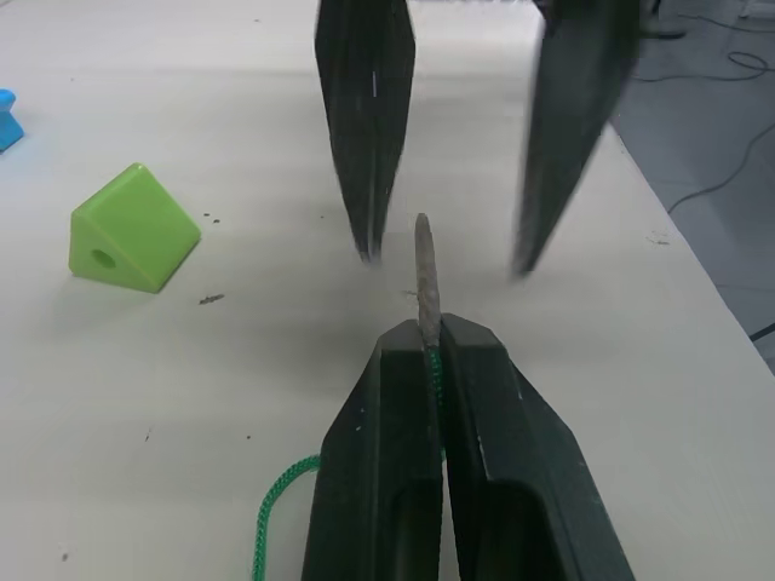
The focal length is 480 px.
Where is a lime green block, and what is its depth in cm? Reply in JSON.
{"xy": [133, 230], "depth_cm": 14.3}
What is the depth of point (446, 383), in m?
0.082
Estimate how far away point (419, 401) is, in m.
0.070
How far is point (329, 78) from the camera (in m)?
0.096
